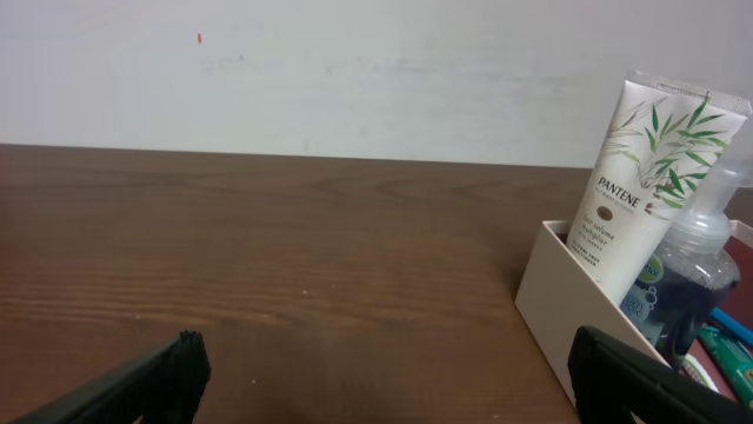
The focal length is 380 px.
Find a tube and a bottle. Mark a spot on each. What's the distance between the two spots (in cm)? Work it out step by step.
Tube: at (675, 124), depth ≈ 22.1 cm
Bottle: at (688, 277), depth ≈ 25.9 cm
Gap in the image plane ≈ 10.3 cm
Depth gap = 25.9 − 22.1 = 3.8 cm
Distance = √(gap in the image plane² + depth gap²) = √(10.3² + 3.8²) = 11.0 cm
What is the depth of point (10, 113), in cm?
54.3
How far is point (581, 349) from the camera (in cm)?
9.0
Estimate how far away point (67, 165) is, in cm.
52.4
